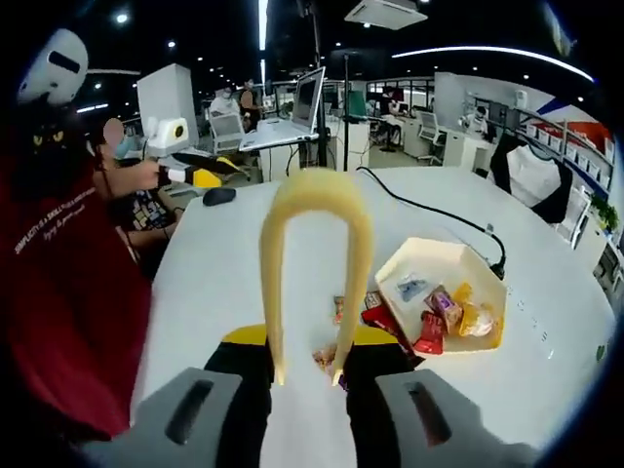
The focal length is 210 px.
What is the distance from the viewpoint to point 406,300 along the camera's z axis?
0.232 m

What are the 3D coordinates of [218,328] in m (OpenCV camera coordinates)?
(-0.117, 0.123, 0.227)

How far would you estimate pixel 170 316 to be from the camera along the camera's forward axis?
9.25 inches

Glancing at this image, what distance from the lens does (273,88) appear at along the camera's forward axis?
3.953 metres

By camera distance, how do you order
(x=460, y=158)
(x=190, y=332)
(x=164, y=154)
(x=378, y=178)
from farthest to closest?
(x=460, y=158), (x=378, y=178), (x=164, y=154), (x=190, y=332)

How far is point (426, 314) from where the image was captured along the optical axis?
0.690ft

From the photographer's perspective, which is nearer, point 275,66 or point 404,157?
point 404,157

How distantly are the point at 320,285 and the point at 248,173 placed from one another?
9.318 feet

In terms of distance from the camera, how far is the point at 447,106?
3637 millimetres

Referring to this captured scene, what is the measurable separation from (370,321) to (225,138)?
2877mm

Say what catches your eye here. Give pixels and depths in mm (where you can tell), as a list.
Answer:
- red shirt (68,292)
- black mouse (219,195): 518 mm
- tray (419,255): 296 mm

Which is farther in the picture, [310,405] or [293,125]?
[293,125]

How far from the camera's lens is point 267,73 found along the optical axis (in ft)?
12.832

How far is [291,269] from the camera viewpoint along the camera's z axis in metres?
0.312

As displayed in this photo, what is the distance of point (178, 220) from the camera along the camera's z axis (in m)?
0.857

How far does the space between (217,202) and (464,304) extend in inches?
22.64

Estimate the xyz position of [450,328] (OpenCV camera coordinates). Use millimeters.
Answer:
(166, 112, 180)

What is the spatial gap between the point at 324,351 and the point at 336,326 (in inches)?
1.50
